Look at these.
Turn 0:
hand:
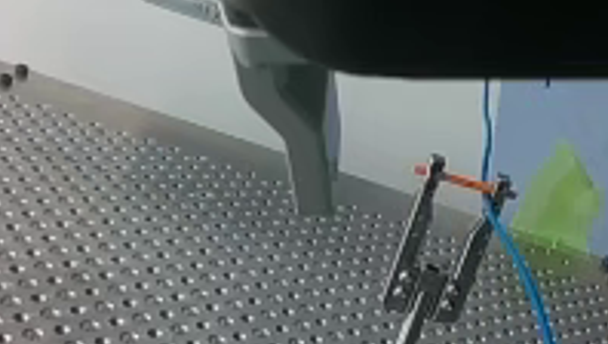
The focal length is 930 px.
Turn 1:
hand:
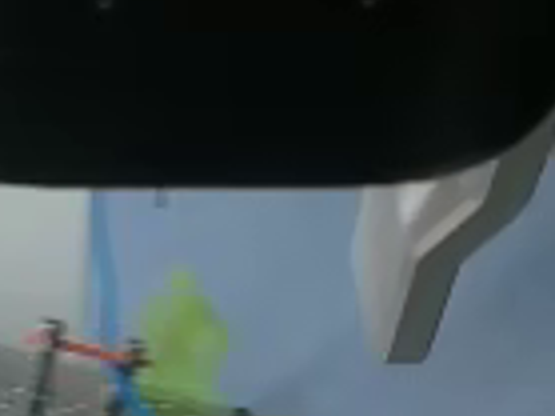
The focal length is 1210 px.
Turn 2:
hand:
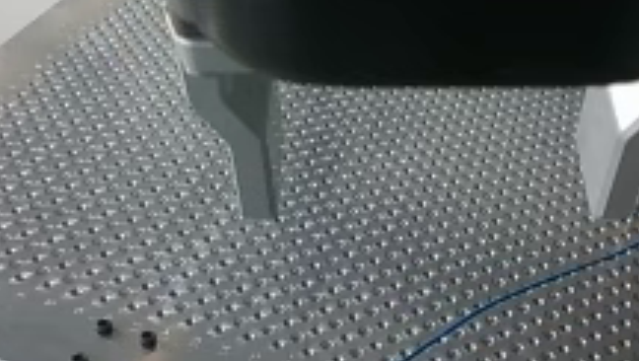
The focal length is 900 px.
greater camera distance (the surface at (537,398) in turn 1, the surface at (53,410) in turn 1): The surface at (537,398) in turn 1.
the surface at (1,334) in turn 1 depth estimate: 48.0 inches.
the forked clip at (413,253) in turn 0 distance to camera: 13.9 inches.
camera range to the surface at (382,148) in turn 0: 48.2 inches.
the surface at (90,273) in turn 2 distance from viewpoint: 24.7 inches.
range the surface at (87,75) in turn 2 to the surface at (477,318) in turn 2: 17.1 inches.
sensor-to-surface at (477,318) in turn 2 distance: 24.3 inches.
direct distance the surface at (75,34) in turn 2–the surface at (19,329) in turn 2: 15.7 inches.
